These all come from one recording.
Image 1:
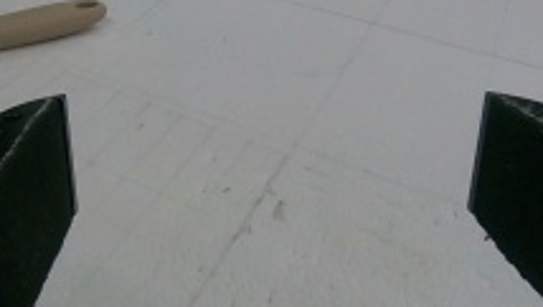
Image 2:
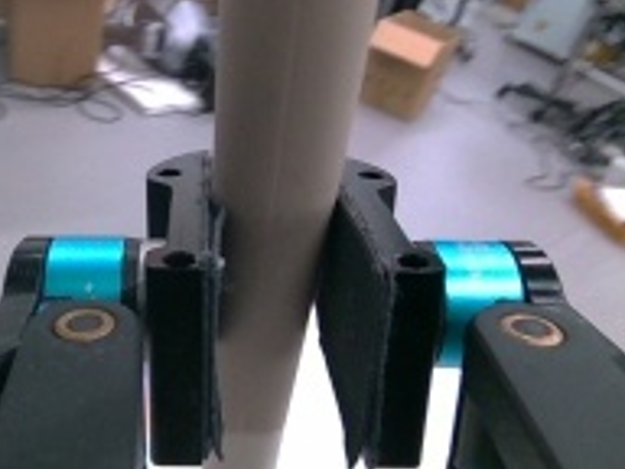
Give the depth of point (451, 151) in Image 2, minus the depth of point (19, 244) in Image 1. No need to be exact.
3.04 meters
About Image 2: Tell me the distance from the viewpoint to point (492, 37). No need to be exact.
5.42 meters
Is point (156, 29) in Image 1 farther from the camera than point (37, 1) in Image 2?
no
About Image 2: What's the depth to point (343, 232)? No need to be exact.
0.09 meters
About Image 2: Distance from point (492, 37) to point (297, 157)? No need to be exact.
5.68 meters
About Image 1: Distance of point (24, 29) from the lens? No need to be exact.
0.31 meters
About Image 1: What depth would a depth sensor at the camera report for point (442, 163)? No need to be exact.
0.27 meters
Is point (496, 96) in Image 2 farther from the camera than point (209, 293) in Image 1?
yes
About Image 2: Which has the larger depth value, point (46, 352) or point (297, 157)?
point (297, 157)
